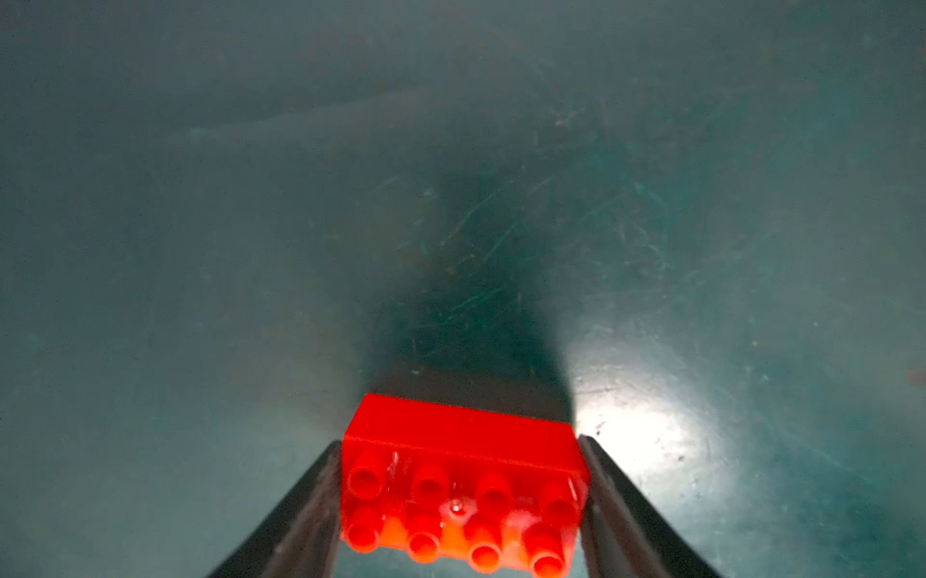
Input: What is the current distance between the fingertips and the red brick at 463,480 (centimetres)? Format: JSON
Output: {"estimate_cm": 1.7}
